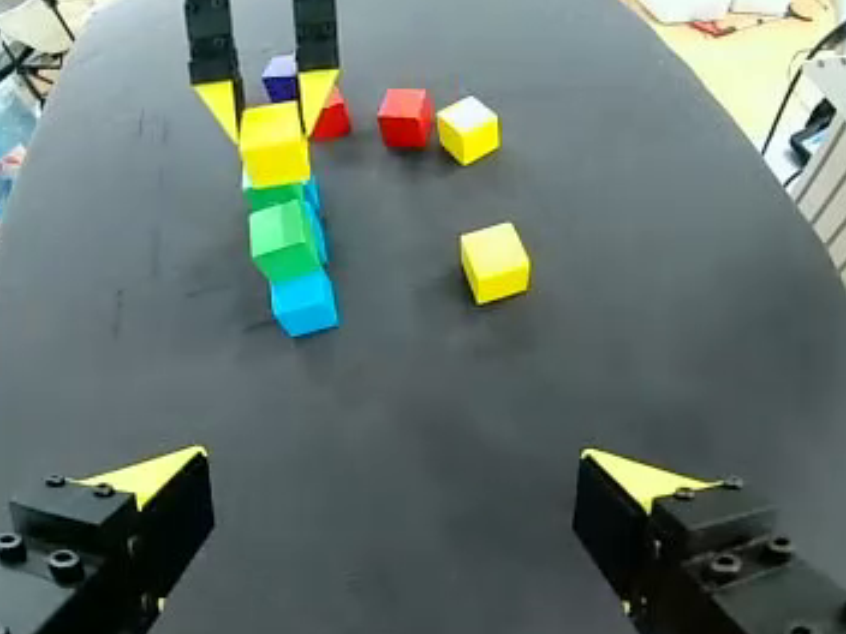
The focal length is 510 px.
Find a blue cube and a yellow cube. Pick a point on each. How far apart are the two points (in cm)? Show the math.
Blue cube: at (301, 298), depth ≈ 27.4 cm
Yellow cube: at (493, 255), depth ≈ 26.8 cm
Gap in the image plane ≈ 10.7 cm
Depth gap = 27.4 − 26.8 = 0.6 cm
Total distance = √(gap in the image plane² + depth gap²) = √(10.7² + 0.6²) = 10.7 cm
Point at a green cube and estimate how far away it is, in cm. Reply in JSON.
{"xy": [284, 250], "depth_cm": 26.0}
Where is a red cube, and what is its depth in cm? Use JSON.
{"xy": [407, 106], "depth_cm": 34.1}
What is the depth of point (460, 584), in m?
0.211
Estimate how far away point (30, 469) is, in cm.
27.5
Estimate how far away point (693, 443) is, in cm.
22.3
